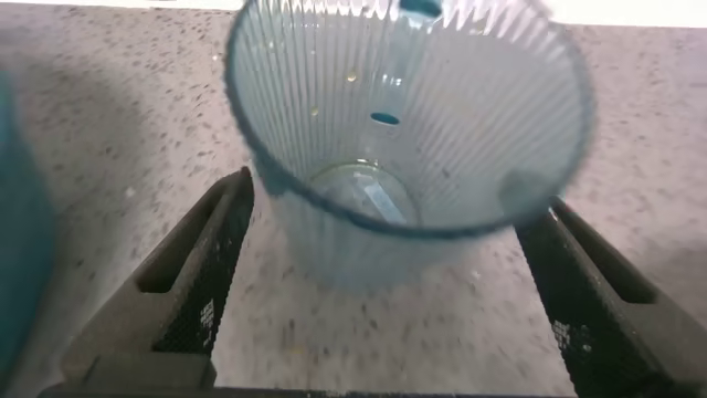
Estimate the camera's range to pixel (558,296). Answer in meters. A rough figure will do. 0.09 meters.
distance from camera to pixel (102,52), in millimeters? 202 millimeters.
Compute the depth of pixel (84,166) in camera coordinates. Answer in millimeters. 174 millimeters.
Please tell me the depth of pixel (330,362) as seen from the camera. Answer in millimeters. 152 millimeters.
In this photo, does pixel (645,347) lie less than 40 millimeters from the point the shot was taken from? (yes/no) No.
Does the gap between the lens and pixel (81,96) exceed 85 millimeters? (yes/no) Yes.
